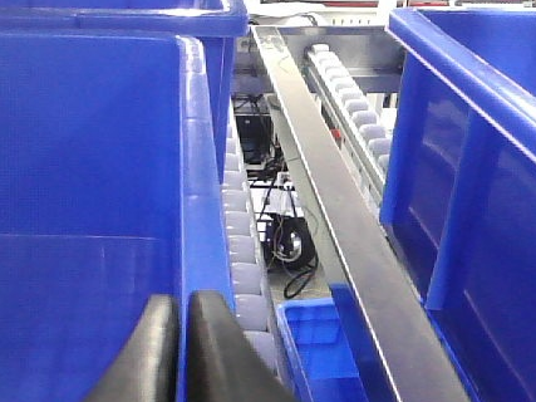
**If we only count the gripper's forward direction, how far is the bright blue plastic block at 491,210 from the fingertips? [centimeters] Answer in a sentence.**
It's 19.6 centimeters.

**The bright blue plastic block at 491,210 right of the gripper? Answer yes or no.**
Yes

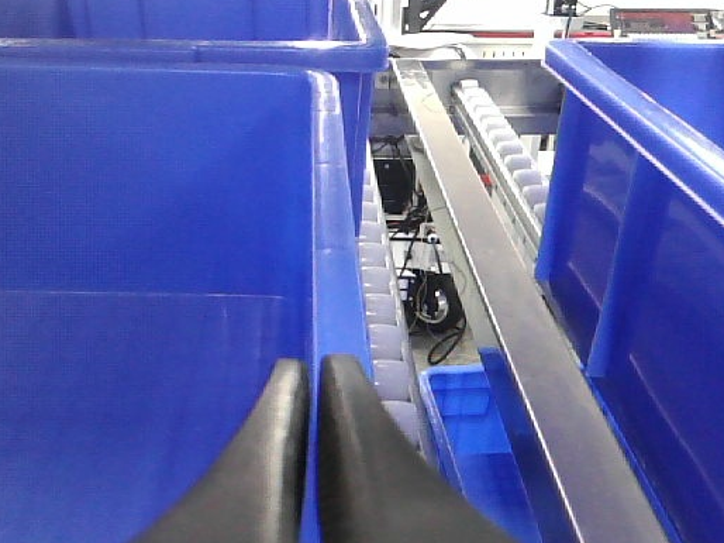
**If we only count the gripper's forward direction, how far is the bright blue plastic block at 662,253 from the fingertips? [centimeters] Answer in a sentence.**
It's 19.7 centimeters.

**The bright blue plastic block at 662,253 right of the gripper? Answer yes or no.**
Yes

